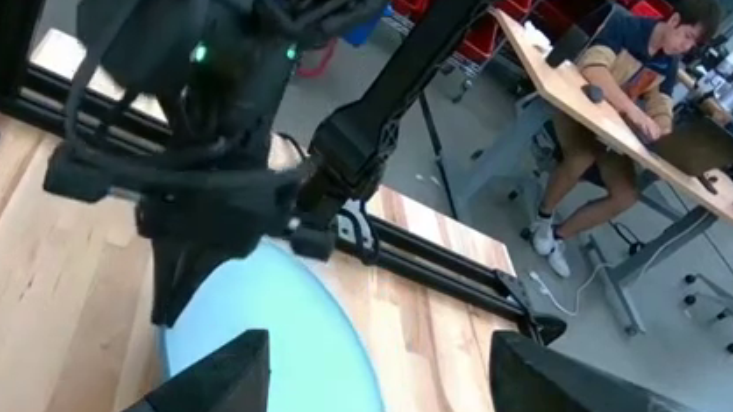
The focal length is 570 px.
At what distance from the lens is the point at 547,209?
290.9 centimetres

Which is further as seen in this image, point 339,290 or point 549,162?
point 549,162

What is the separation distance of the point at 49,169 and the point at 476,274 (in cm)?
65.2

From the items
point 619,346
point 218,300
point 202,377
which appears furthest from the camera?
point 619,346

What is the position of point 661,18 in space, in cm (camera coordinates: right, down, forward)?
(133.0, -84.3, 272.6)

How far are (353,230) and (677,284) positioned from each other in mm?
3836

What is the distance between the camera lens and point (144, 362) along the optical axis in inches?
17.86

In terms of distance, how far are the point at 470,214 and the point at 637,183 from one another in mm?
787

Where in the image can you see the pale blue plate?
(281, 353)

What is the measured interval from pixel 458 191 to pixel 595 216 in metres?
0.685

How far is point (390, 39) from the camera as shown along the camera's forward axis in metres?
3.735

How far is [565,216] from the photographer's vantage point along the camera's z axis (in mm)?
3066

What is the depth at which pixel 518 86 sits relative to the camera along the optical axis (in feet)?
14.491

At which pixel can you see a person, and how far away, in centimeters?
[642, 55], 276.7 centimeters

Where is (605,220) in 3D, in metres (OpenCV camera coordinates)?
(1.172, 0.074, 2.882)

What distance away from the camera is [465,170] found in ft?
9.987

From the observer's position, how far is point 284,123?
2399 mm

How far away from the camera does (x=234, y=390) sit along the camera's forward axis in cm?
7.5
